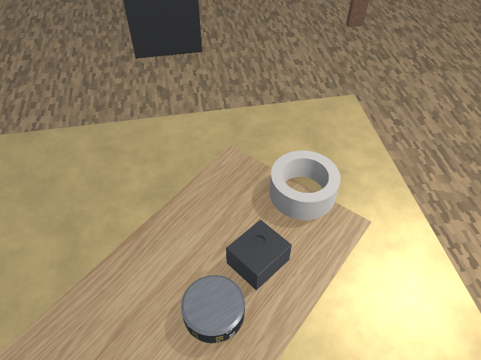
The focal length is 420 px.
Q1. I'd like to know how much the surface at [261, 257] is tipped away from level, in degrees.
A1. 0

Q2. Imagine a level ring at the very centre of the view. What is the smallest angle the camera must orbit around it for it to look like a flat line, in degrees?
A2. 49

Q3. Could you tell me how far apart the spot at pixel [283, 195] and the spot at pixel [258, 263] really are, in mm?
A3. 128

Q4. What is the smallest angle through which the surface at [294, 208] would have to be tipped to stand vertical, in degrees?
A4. 0

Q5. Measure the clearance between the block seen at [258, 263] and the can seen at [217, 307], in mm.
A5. 24

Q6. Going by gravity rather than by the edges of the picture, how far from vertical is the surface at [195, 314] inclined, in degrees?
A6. 90

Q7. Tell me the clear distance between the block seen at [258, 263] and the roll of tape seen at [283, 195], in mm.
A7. 58

